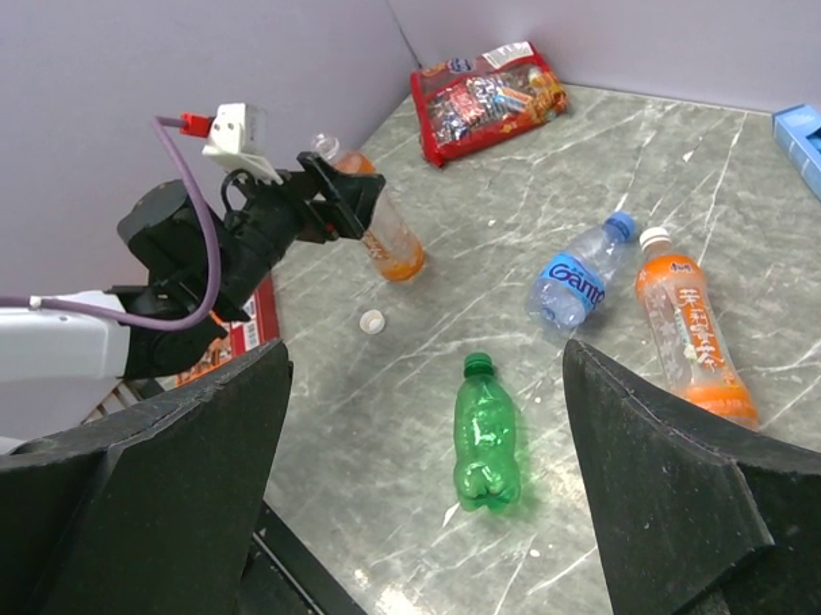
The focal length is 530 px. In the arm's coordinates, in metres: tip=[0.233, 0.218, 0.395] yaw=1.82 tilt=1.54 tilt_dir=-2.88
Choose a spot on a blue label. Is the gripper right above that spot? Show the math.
Blue label: at (566, 271)
Going straight down, the gripper lands at: (611, 579)
Offset right in the picture: about 0.012 m (as if seen from straight overhead; perspective puts the point's pixel left of the landing spot)
Offset up in the picture: about 0.263 m
Picture right, in the arm's axes = (cos(yaw), sin(yaw)) = (cos(1.82), sin(1.82)) = (-0.247, 0.969)
Picture up, in the arm's axes = (-sin(yaw), cos(yaw)) = (-0.969, -0.247)
Move = offset right * picture right + offset up * picture up = 0.012 * (-0.247, 0.969) + 0.263 * (-0.969, -0.247) = (-0.258, -0.053) m
Goal = tip + move = (0.233, 0.218) + (-0.258, -0.053) = (-0.025, 0.165) m
Distance to move = sqrt((-0.258)^2 + (-0.053)^2) = 0.263 m
Lined up (within 0.02 m)? 0.263 >= 0.02, so no
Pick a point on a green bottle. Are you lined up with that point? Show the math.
Green bottle: at (484, 418)
Going straight down, the gripper lands at: (611, 579)
Offset right in the picture: about -0.086 m
Offset up in the picture: about 0.132 m
Picture right, in the arm's axes = (cos(yaw), sin(yaw)) = (cos(1.82), sin(1.82)) = (-0.247, 0.969)
Picture up, in the arm's axes = (-sin(yaw), cos(yaw)) = (-0.969, -0.247)
Move = offset right * picture right + offset up * picture up = -0.086 * (-0.247, 0.969) + 0.132 * (-0.969, -0.247) = (-0.107, -0.116) m
Goal = tip + move = (0.233, 0.218) + (-0.107, -0.116) = (0.126, 0.102) m
Distance to move = sqrt((-0.107)^2 + (-0.116)^2) = 0.158 m
Lined up (within 0.02 m)? 0.158 >= 0.02, so no
